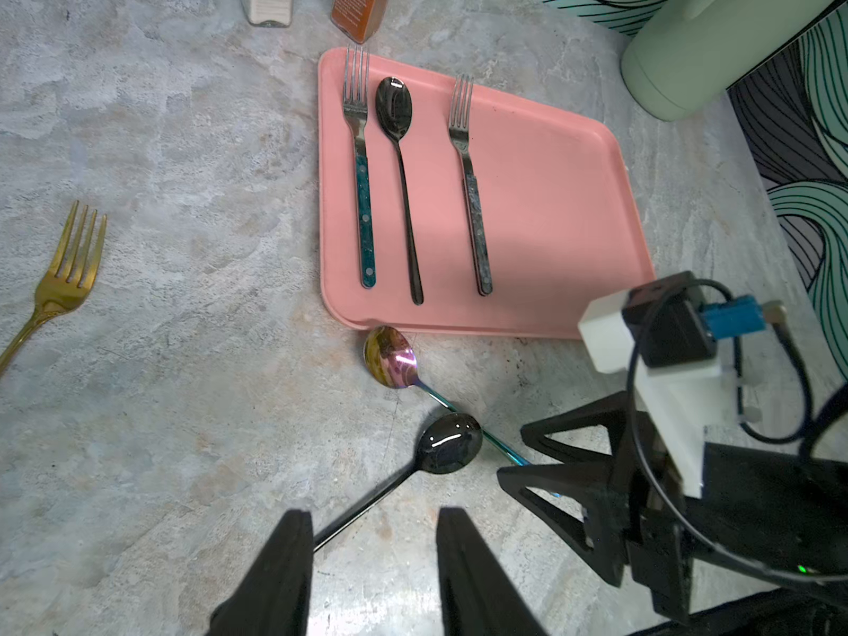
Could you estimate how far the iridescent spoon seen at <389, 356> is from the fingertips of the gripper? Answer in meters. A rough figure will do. 0.17
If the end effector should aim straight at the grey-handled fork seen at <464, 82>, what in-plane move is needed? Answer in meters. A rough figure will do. right 0.10, up 0.13
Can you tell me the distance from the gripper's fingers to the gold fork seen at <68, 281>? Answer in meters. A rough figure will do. 0.25
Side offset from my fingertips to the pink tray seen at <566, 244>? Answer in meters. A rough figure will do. right 0.21
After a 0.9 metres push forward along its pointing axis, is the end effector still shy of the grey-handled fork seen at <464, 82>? nope
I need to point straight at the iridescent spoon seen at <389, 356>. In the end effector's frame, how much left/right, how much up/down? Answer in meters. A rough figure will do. right 0.01, down 0.05
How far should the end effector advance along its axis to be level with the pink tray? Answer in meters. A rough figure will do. 0.31
